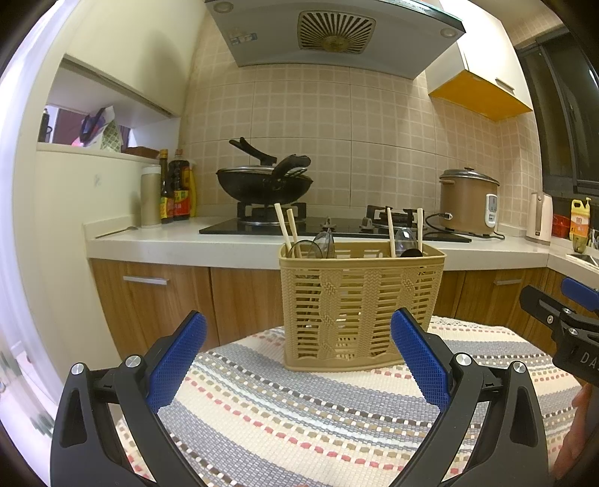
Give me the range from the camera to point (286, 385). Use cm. about 23.0 centimeters
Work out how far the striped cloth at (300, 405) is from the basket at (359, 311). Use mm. about 120 millimeters
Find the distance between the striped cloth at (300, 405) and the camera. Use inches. about 7.9 inches
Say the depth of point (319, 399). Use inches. about 8.2 inches
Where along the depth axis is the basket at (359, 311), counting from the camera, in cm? about 23.0 centimeters
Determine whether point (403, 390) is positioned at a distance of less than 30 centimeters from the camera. yes
